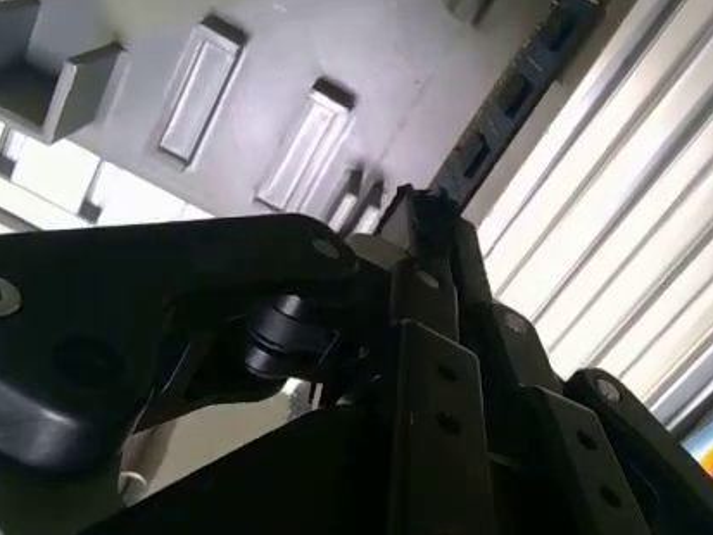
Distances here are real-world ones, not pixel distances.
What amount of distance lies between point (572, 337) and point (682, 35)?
0.143 meters

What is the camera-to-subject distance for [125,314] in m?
0.082

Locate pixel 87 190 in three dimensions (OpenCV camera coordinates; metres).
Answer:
(-0.118, -0.034, 0.309)

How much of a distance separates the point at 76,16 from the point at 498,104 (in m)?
0.187

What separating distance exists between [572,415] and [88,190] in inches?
10.50

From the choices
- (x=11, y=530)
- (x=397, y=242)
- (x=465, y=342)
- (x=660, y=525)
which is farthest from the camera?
(x=397, y=242)

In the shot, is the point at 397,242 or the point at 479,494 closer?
the point at 479,494

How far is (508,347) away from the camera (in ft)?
0.370

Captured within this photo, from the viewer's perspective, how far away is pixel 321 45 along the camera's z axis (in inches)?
10.39

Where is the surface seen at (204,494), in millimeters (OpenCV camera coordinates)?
(-15, 23, 69)

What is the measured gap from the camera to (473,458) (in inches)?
3.07

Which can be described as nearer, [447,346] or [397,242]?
[447,346]

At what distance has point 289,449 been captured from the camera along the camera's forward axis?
7.9cm

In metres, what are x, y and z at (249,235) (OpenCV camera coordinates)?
(-0.015, -0.005, 0.100)

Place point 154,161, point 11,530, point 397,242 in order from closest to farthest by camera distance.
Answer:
1. point 11,530
2. point 397,242
3. point 154,161

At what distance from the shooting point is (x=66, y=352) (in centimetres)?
7.4

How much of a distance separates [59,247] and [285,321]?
34mm

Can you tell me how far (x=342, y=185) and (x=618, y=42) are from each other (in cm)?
12.4

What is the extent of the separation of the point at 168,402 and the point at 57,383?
0.026 metres

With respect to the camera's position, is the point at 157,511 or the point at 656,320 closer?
the point at 157,511

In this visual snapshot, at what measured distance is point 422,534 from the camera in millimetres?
64

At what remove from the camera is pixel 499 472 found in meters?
0.088

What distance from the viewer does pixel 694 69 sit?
26.2 centimetres
